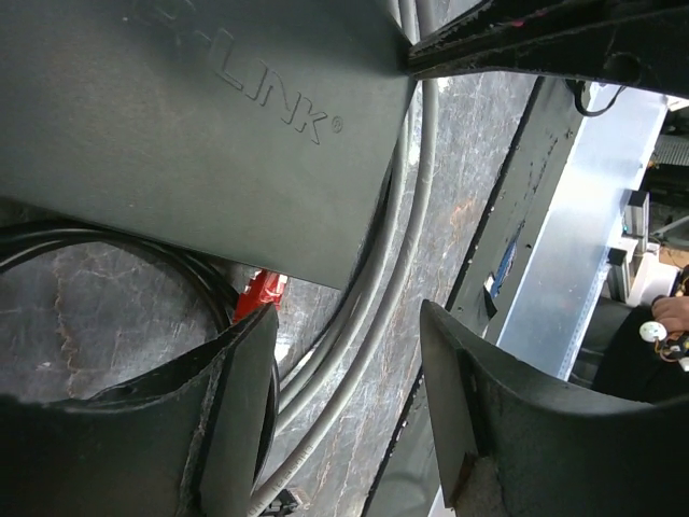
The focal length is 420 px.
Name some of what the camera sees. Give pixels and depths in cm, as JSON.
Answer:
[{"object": "red plug", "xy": [262, 294], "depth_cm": 14.8}, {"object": "switch", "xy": [194, 129], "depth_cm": 10.5}]

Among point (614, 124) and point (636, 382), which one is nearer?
point (614, 124)

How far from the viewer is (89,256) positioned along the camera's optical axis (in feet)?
0.395

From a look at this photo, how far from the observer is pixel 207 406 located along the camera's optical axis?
0.079 meters

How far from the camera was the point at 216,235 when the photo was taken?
0.118 m

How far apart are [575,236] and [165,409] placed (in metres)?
0.550

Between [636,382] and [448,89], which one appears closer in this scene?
[448,89]

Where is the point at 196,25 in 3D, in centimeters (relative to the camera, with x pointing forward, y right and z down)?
(9.8, -3.6, -5.5)

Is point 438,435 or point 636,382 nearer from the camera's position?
point 438,435

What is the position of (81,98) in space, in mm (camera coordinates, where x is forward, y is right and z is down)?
(85, -55, -33)

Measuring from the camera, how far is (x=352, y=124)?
0.148 metres

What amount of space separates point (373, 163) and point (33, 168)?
4.26 inches

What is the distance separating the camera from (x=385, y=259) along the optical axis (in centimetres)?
21.2

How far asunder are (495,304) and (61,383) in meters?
0.321

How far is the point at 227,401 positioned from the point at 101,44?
79mm

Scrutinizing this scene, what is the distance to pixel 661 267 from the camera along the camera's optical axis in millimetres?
899

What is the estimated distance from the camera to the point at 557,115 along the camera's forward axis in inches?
14.36

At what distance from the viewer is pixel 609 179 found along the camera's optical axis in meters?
0.584
